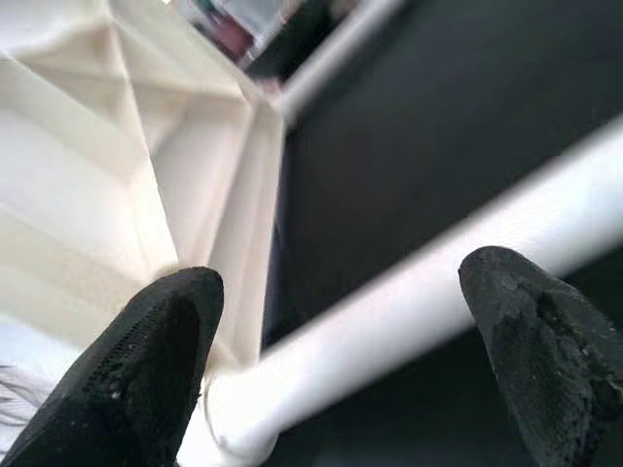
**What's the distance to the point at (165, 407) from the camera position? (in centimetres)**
That's 7.0 cm.

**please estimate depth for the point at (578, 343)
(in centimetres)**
6.1 cm from the camera.

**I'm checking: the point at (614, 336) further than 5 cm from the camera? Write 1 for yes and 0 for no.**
1

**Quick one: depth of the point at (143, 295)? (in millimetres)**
78 mm, roughly.

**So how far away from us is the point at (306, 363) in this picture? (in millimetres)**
That's 177 mm.

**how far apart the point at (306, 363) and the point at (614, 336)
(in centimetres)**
roughly 13.2 cm

